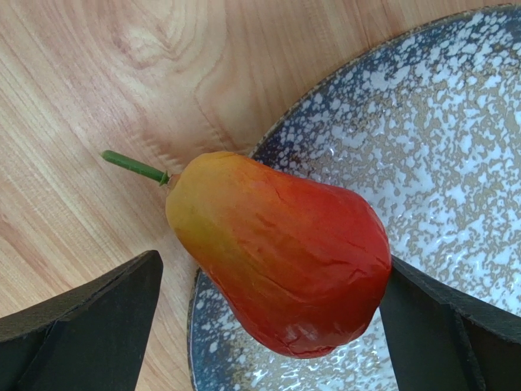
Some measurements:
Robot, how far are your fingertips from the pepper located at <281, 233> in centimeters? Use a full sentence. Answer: Right now, the pepper located at <281, 233> is 3.9 centimetres from the gripper tips.
